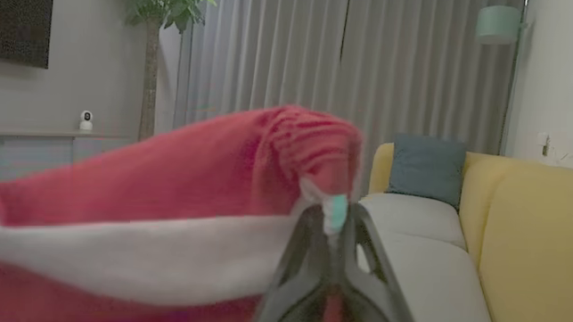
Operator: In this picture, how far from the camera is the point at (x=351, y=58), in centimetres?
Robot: Approximately 379.0 cm
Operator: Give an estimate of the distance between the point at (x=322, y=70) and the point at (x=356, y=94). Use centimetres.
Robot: Approximately 36.5 cm
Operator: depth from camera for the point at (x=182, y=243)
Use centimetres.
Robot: Approximately 11.3 cm
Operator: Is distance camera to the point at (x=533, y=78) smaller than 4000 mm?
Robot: Yes
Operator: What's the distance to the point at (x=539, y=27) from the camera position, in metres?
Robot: Approximately 2.695 m
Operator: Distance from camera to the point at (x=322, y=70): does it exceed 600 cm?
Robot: No
